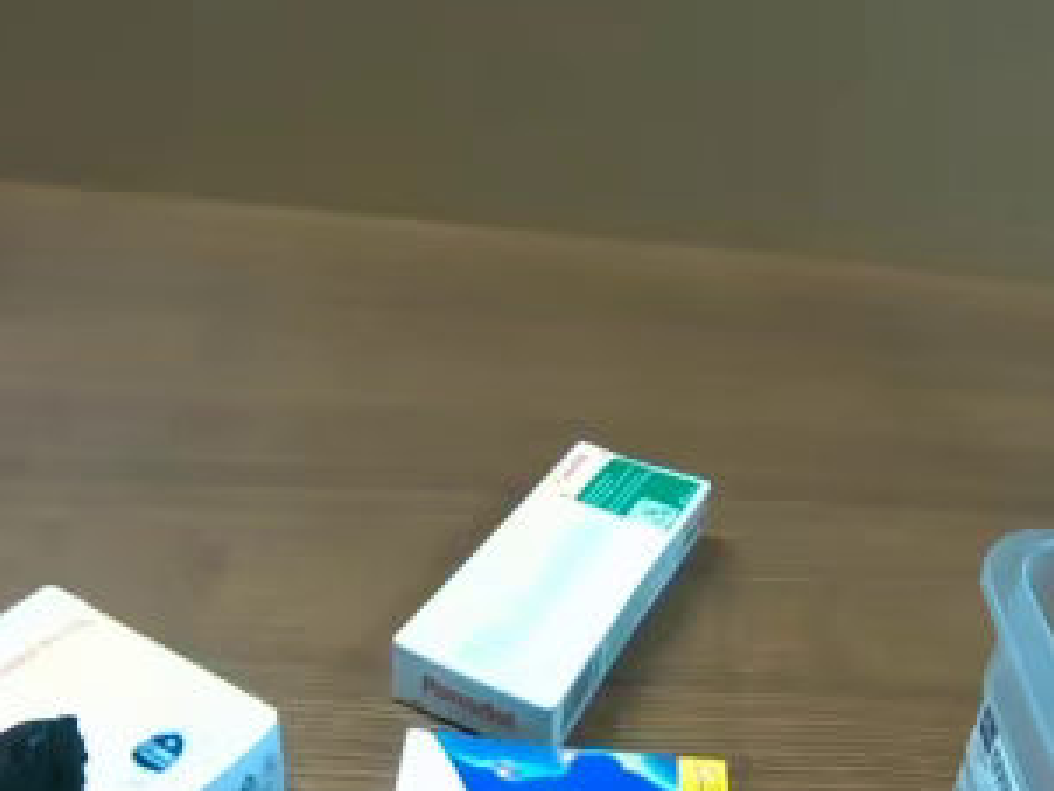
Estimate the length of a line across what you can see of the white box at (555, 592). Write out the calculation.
True span ≈ 5.0 cm
Edge pixels: (485, 546), (625, 638)
Apparent span = √((625 - 485)² + (638 - 546)²) = 168 px
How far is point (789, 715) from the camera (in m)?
0.332
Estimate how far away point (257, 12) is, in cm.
54.8
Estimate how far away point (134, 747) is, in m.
0.247
